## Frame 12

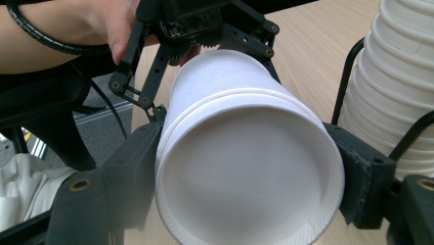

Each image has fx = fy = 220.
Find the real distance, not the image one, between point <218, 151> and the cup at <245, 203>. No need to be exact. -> 2 cm.
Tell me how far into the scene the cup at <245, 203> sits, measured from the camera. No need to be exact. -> 8 cm.
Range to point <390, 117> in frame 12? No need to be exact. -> 15 cm.
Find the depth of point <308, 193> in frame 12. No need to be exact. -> 8 cm.
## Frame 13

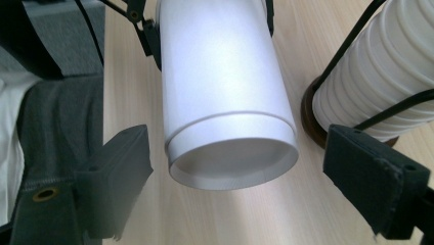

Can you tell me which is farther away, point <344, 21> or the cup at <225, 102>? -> Point <344, 21>.
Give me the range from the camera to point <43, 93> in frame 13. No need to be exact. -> 32 cm.
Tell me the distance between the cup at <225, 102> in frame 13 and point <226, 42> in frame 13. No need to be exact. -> 3 cm.
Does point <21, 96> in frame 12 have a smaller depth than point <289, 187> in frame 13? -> No.
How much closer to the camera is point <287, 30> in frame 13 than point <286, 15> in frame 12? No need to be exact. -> 20 cm.
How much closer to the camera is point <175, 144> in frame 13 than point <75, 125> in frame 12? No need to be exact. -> 36 cm.
